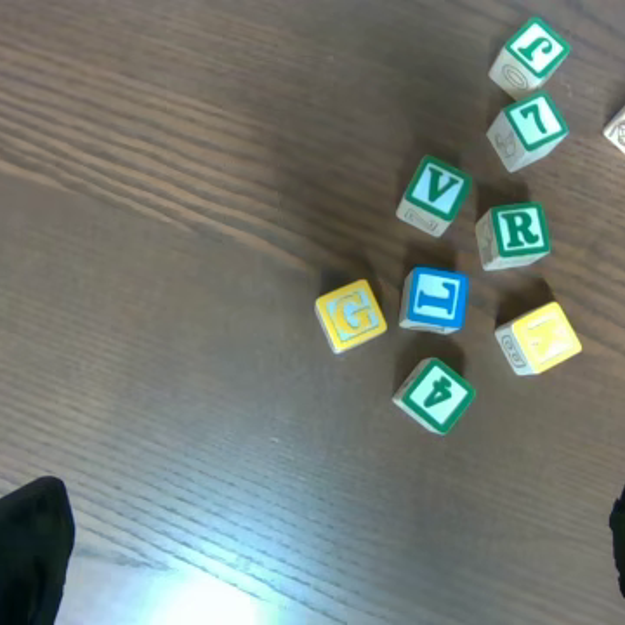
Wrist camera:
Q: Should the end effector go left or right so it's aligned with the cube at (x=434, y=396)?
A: right
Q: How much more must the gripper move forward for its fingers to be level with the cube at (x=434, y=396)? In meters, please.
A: 0.179
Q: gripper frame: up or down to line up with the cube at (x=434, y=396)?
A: down
